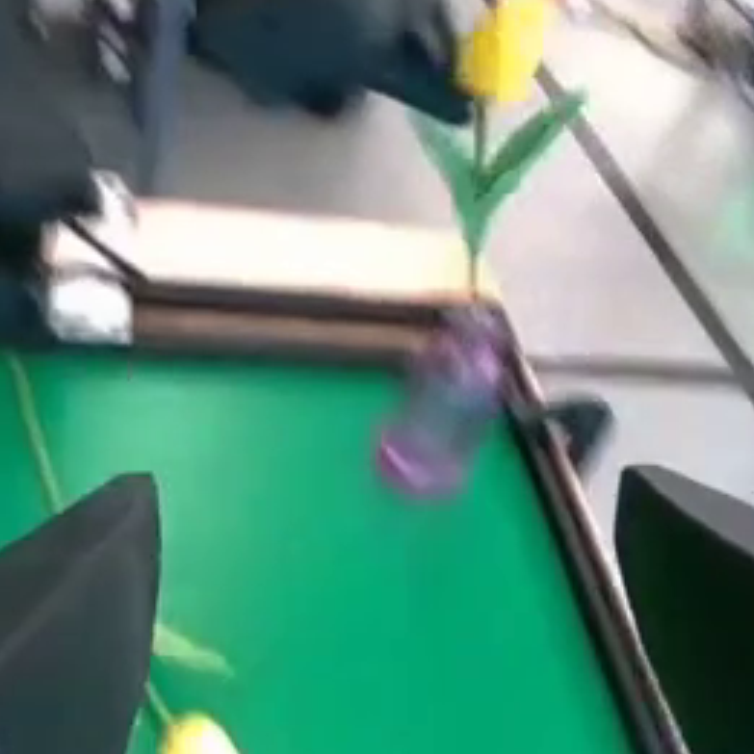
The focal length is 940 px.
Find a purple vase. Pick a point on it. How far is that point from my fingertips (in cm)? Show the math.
Where the fingertips would meet: at (374, 519), depth ≈ 10.9 cm
Purple vase: at (434, 434), depth ≈ 59.4 cm
Ahead = object depth − fingertip depth = 59.4 − 10.9 = 48.5 cm
Right of the fingertips ≈ 8.5 cm
Down from the fingertips ≈ 2.9 cm
Straight-line distance = √(ahead² + right² + down²) = √(48.5² + 8.5² + 2.9²) = 49.3 cm
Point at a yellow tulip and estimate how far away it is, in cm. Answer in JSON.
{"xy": [504, 47], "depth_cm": 40.7}
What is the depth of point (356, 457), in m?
0.644
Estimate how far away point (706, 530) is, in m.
0.086
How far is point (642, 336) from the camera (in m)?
2.238
